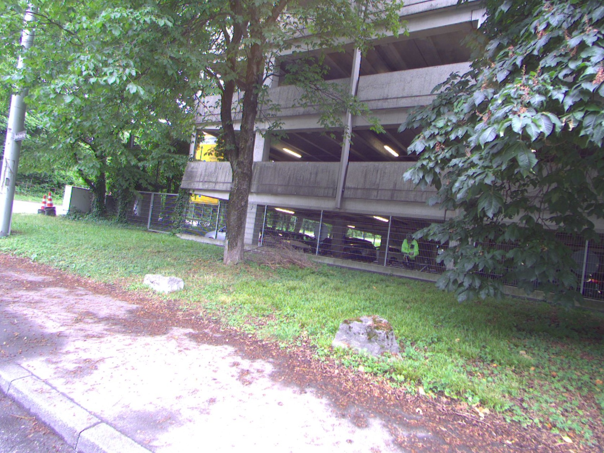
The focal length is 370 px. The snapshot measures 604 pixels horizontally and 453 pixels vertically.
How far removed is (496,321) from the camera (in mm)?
5903

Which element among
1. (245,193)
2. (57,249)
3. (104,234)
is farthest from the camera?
(104,234)

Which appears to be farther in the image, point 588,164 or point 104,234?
point 104,234

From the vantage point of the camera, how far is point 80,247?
10.1 m

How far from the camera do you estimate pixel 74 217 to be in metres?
19.4

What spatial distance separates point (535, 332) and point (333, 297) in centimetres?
312

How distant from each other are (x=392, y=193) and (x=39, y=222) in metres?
13.8

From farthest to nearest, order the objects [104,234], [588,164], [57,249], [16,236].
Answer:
[104,234] → [16,236] → [57,249] → [588,164]

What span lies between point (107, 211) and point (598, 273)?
21.1 meters

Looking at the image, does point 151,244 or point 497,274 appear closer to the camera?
point 497,274

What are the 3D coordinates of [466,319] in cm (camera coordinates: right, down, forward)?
(259, 142, 575)

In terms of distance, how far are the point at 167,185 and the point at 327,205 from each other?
573 inches

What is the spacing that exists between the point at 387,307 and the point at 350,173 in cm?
697

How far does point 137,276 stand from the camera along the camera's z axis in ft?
24.0

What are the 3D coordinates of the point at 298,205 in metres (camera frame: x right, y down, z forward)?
(-0.12, -0.73, 13.70)

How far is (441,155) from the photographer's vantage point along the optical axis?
4185 millimetres

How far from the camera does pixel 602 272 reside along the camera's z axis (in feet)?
28.5

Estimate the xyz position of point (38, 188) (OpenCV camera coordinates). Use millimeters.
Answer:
(-26131, -3649, 37837)

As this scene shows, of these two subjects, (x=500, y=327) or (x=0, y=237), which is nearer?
(x=500, y=327)

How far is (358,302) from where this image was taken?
6199 mm

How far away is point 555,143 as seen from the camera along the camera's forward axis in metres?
2.84

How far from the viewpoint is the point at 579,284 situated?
4092 mm

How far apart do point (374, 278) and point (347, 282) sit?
1586 mm
